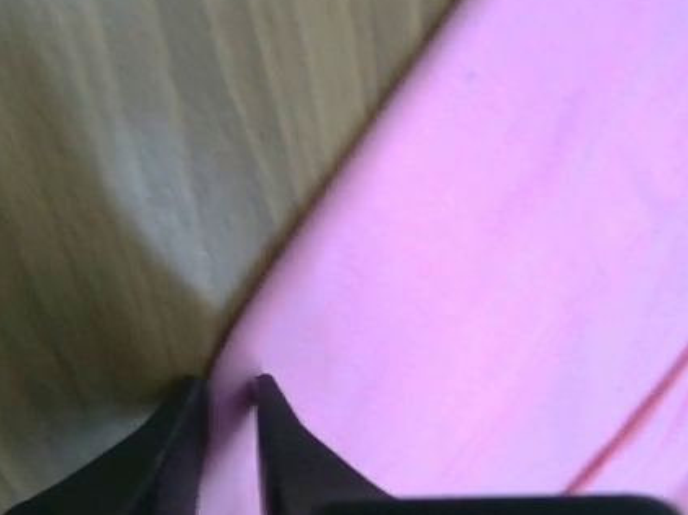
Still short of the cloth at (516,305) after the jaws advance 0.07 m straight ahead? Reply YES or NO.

NO

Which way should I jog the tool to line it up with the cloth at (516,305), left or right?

right

